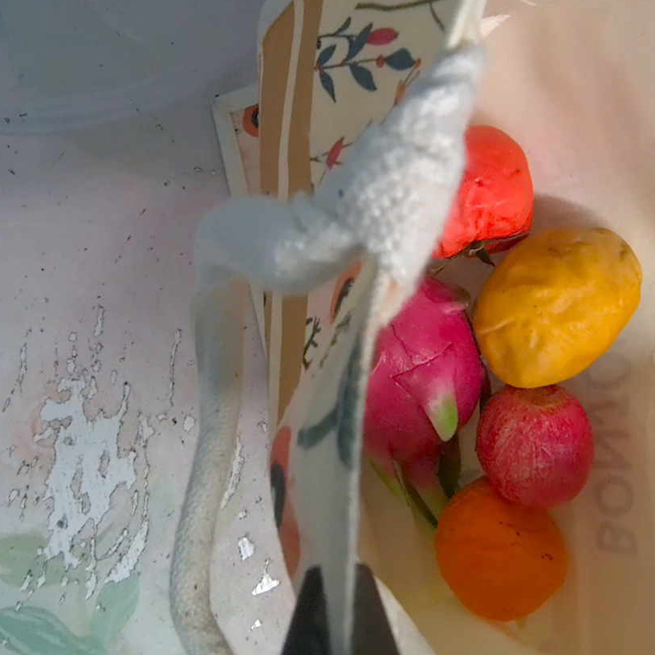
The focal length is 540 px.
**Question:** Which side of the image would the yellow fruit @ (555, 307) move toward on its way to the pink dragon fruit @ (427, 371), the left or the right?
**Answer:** Left.

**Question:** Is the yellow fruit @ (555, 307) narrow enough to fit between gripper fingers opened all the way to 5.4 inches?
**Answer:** Yes.

